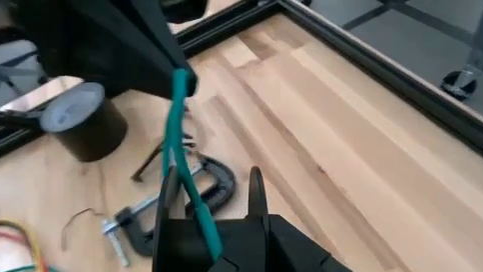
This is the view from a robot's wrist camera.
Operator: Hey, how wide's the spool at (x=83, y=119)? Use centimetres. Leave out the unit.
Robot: 9.5
